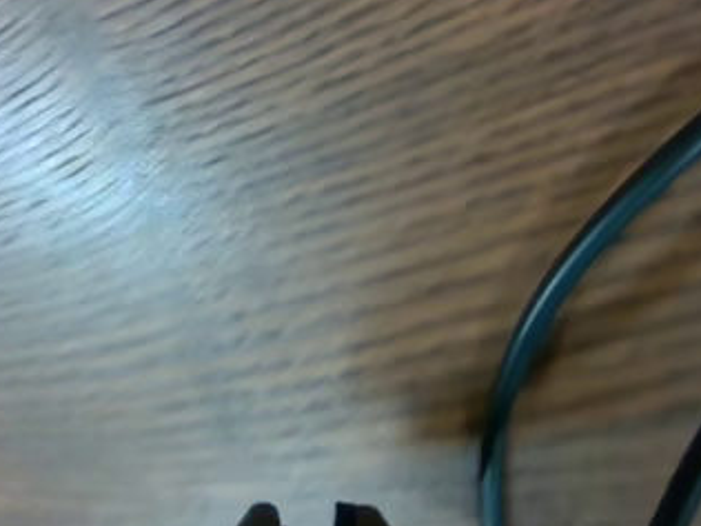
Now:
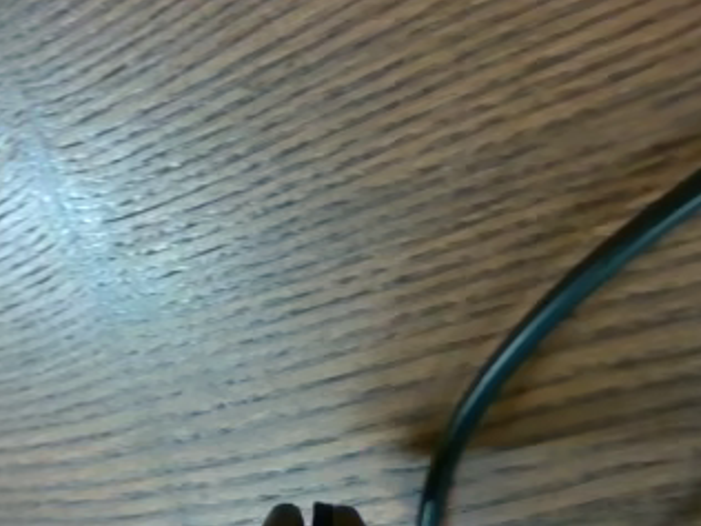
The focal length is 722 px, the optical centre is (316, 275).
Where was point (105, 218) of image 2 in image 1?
[145, 99]
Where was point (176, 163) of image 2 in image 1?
[226, 33]
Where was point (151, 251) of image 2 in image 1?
[196, 135]
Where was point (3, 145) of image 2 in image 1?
[33, 19]
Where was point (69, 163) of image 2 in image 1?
[108, 36]
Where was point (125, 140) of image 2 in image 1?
[170, 9]
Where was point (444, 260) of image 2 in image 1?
[528, 136]
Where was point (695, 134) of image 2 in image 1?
out of view
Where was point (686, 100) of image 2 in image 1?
out of view
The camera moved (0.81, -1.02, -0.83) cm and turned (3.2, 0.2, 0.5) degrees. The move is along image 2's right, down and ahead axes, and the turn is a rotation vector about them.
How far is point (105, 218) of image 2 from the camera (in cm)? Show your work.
Same point in image 1: (145, 99)
Lens distortion: small
With the camera's turn undone = (145, 99) rotated by (-3.2, -0.2, -0.5) degrees = (143, 143)
Disparity in y = 143 - 218 = -75 px
Pixels from centre = 143 - 275 = -132 px
Depth = (focal length * move down - pixels from centre * move ahead) / disparity = (722 * (-1.02) - (-132) * (-0.83)) / (-75) = (-736.44 - 109.56) / (-75) = -846 / (-75) = 11.3 cm
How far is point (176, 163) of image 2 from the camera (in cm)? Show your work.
Same point in image 1: (226, 33)
Lens distortion: small
With the camera's turn undone = (226, 33) rotated by (-3.2, -0.2, -0.5) degrees = (223, 78)
Disparity in y = 78 - 163 = -85 px
Pixels from centre = 78 - 275 = -197 px
Depth = (focal length * move down - pixels from centre * move ahead) / disparity = (722 * (-1.02) - (-197) * (-0.83)) / (-85) = (-736.44 - 163.51) / (-85) = -899.95 / (-85) = 10.6 cm
